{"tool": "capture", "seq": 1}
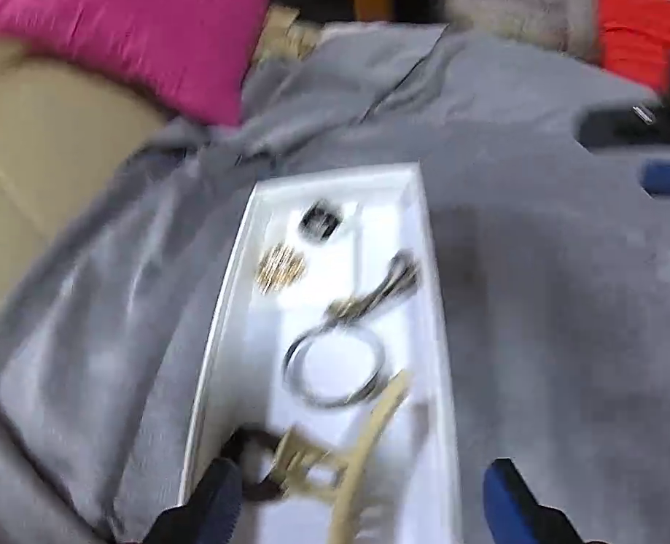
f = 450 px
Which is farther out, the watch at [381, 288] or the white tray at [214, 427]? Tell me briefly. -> The watch, I'd say.
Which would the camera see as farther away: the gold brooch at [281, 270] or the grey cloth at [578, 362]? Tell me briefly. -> Farther: the gold brooch
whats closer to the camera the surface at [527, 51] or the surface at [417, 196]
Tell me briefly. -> The surface at [417, 196] is nearer.
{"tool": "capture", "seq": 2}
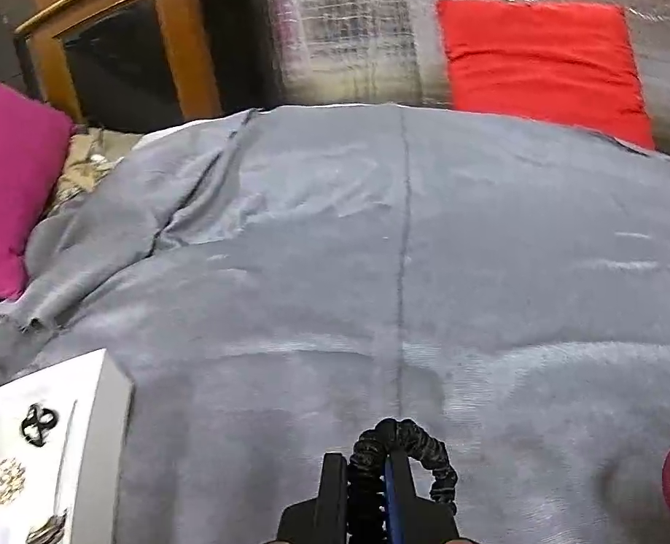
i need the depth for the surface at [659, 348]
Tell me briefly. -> Estimated at 26 cm.
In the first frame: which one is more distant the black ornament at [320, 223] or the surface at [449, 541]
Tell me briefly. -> I think the black ornament at [320, 223].
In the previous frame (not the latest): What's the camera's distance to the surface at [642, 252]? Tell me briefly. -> Around 35 cm.
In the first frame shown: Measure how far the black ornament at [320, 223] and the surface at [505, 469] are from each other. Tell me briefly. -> I get 28 cm.
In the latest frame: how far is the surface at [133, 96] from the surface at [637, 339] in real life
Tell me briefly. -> Roughly 97 cm in a straight line.
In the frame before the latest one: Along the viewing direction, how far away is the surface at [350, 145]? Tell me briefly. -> The depth is 51 cm.
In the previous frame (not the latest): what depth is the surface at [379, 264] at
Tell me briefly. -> It's roughly 33 cm from the lens.
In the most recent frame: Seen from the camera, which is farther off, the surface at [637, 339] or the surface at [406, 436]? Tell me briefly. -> I'd go with the surface at [637, 339].
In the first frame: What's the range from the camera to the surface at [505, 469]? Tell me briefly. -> Close to 9 cm.
